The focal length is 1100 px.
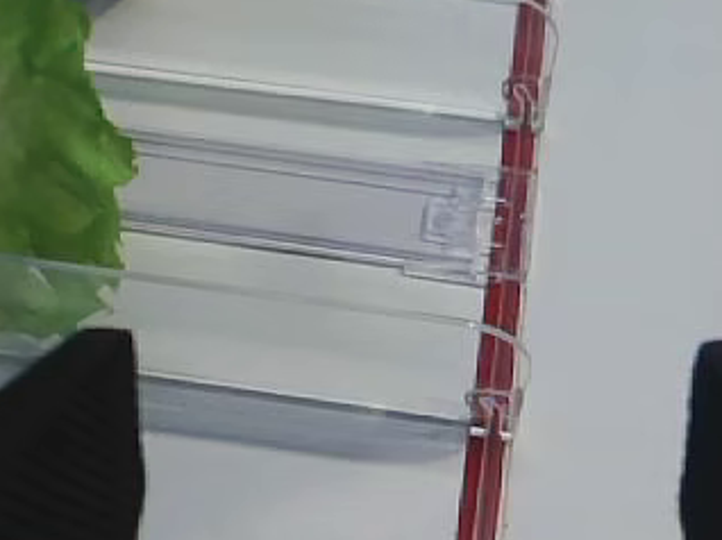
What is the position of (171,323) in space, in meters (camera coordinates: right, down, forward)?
(-0.053, 0.015, 0.318)

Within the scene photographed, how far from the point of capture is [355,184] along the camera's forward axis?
1.120 ft

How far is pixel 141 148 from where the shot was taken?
34.9cm

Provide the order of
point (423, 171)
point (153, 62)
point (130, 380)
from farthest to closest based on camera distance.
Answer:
point (153, 62) → point (423, 171) → point (130, 380)

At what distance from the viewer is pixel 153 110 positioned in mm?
357

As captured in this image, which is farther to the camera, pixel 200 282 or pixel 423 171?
pixel 423 171

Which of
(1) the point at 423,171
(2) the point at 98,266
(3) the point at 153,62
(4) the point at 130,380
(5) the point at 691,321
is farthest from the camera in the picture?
(3) the point at 153,62

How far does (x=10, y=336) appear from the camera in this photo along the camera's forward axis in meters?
0.312

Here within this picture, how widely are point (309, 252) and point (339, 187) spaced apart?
0.99 inches

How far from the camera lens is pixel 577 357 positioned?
1.022ft

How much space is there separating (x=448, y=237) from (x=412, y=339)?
0.036 meters

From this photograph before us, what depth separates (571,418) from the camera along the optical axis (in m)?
0.303

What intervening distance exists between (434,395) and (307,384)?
0.035 metres

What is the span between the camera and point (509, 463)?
29.6 centimetres

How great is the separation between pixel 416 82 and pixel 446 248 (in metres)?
0.065

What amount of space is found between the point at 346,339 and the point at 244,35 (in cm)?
12.0

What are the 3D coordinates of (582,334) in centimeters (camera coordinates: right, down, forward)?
(6.3, 1.8, 31.5)

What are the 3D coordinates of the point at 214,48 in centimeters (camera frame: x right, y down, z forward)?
(-4.9, -7.4, 37.0)

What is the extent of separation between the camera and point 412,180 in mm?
342

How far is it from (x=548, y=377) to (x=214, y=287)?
98 millimetres

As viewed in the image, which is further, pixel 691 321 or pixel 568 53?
pixel 568 53

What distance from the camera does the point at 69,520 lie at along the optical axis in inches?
4.10

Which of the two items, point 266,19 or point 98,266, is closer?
point 98,266
